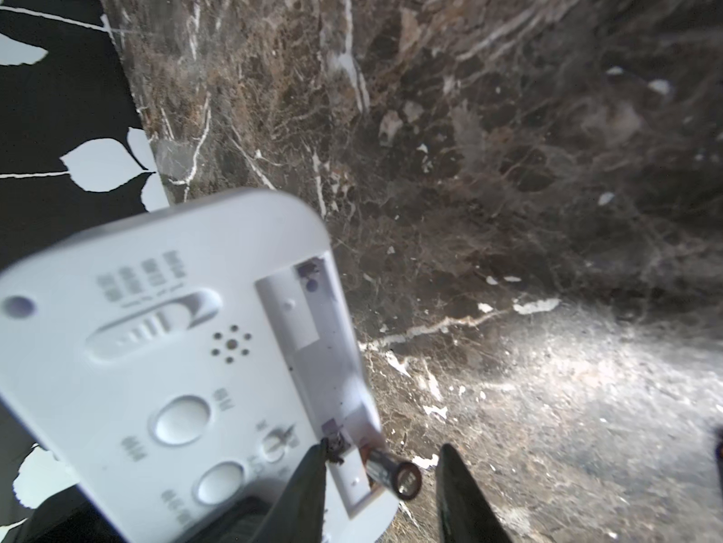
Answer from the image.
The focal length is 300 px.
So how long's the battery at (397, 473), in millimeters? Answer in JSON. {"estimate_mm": 21}
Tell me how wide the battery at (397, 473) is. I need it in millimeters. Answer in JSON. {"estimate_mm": 11}
